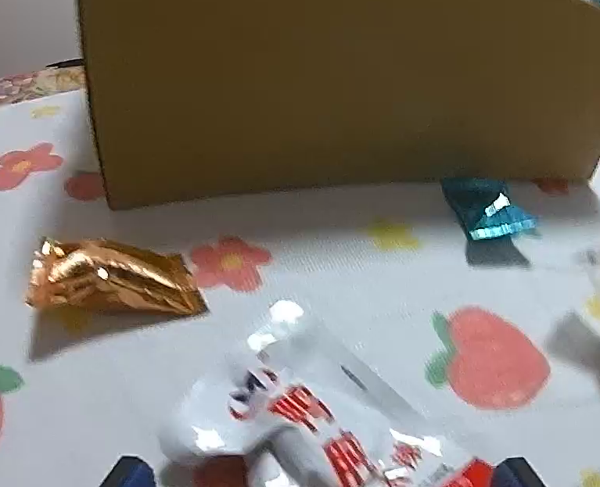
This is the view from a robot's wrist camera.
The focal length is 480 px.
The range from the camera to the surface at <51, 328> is 166 millimeters.
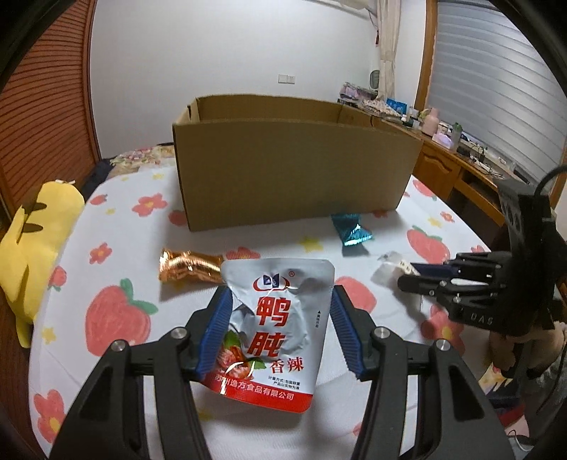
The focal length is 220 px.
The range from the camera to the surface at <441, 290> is 145 millimeters.
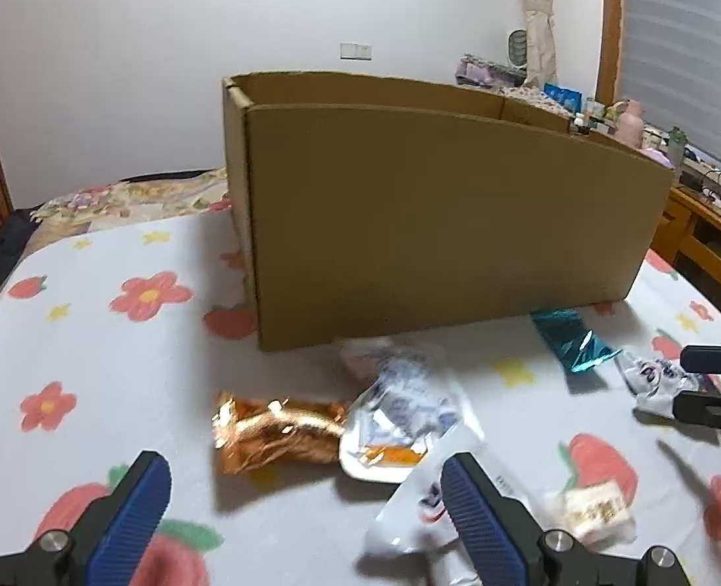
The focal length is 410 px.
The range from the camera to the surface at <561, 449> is 170 millimeters.
